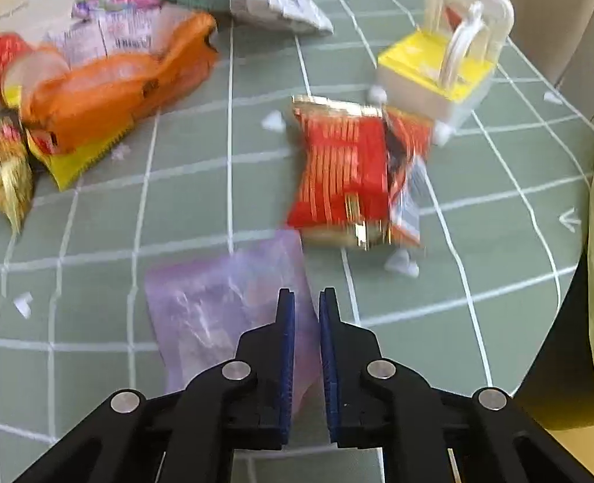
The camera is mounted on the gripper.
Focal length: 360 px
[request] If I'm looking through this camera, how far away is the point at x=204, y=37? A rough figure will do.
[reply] 19 cm
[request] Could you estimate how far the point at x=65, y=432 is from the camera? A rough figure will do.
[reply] 12 cm
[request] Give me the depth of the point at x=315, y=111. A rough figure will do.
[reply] 17 cm
